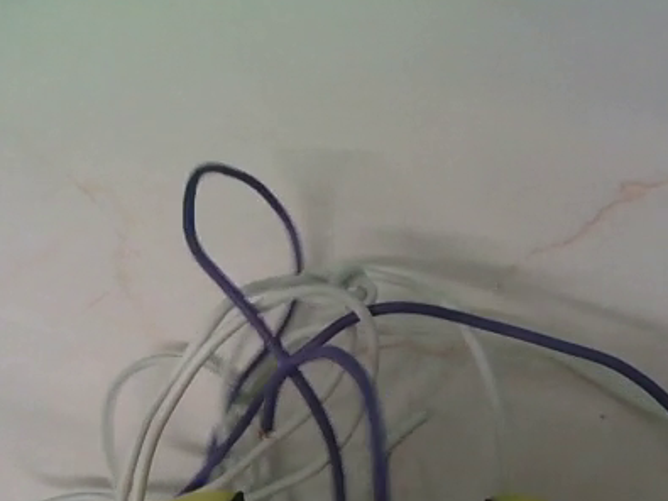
Distance of pixel <558, 459> from the lens? Answer: 0.110 metres
Which object has the greater depth, pixel <22, 73> or pixel <240, 432>? Answer: Pixel <22, 73>
Given 0.07 metres, is pixel <418, 132> nearer the camera than that? Answer yes or no. Answer: No
So how far away from us is pixel <651, 43> in this picture? Answer: 0.129 metres
Depth estimate for pixel <433, 264>, please. Answer: 0.129 metres
What is the distance between pixel <240, 432> and pixel <391, 217>, measured point to point? Answer: 0.052 metres
